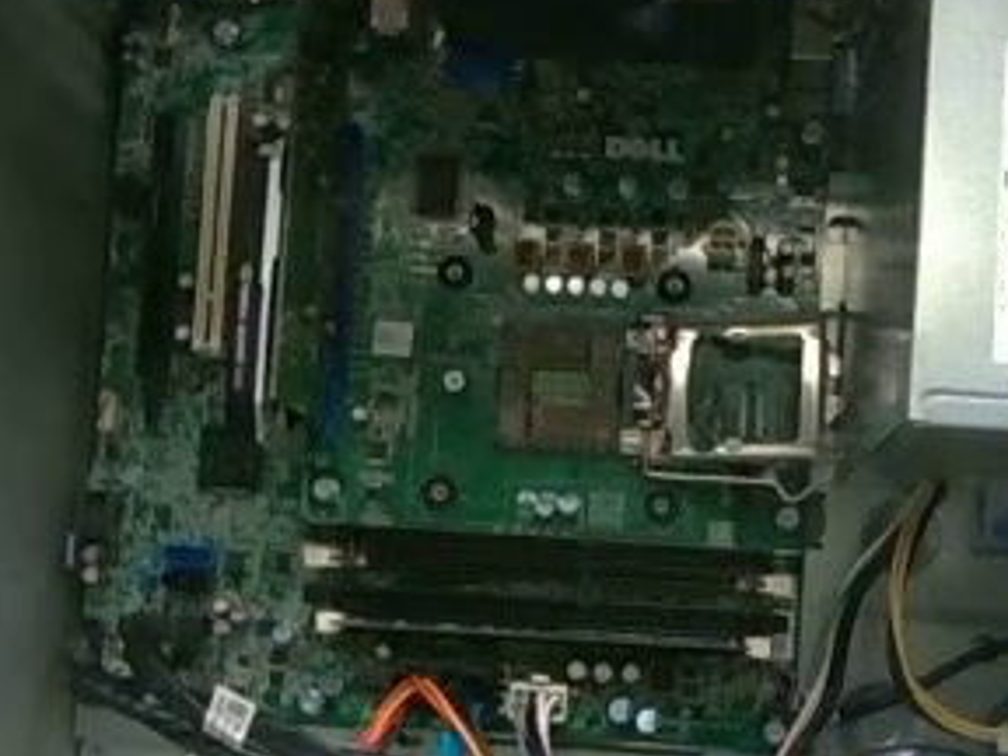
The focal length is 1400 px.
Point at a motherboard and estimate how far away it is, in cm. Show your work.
Location: (470, 344)
Opposite edges: (105, 343), (830, 417)
Size in pixels = sqrt((830 - 105)^2 + (417 - 343)^2) = 729 px
Real size ≈ 24.5 cm
Depth = focal length * real size / size in pixels = 1400 * 24.5 / 729 = 47.1 cm
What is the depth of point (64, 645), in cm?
45.7
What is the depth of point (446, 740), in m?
0.430
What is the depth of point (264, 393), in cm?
40.0
